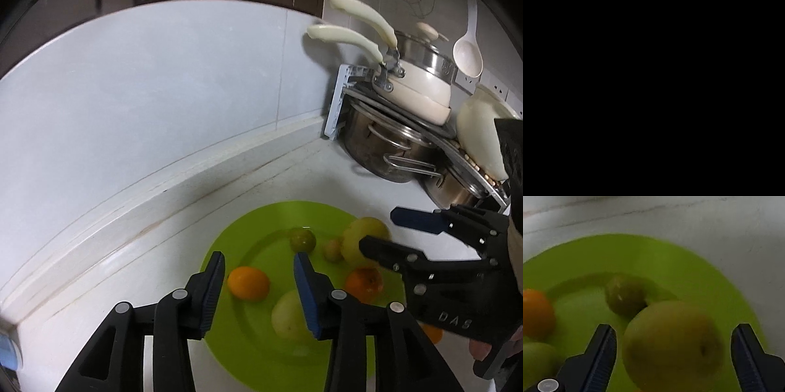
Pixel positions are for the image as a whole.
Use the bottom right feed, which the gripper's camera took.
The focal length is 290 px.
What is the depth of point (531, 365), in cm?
13.7
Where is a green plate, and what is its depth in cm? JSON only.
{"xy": [718, 295], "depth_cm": 19.6}
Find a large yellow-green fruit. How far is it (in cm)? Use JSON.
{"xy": [673, 350], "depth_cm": 9.5}
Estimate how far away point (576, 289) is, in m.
0.22
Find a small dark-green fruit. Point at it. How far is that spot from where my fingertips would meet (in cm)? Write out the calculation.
Where the fingertips would meet: pixel (675, 331), depth ≈ 12.9 cm
Small dark-green fruit: pixel (625, 295), depth ≈ 19.2 cm
Ahead = object depth − fingertip depth = 19.2 − 12.9 = 6.3 cm
Right of the fingertips ≈ -3.4 cm
Down from the fingertips ≈ -0.7 cm
Total distance = √(ahead² + right² + down²) = √(6.3² + (-3.4)² + (-0.7)²) = 7.2 cm
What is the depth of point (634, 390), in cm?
17.0
